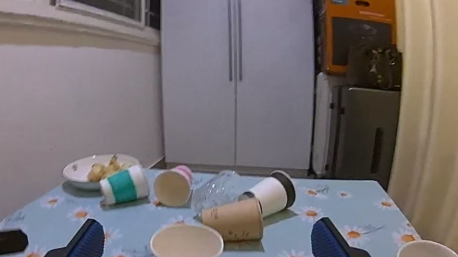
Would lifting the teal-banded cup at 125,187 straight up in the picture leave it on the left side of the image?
yes
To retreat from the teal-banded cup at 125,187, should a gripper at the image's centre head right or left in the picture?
right
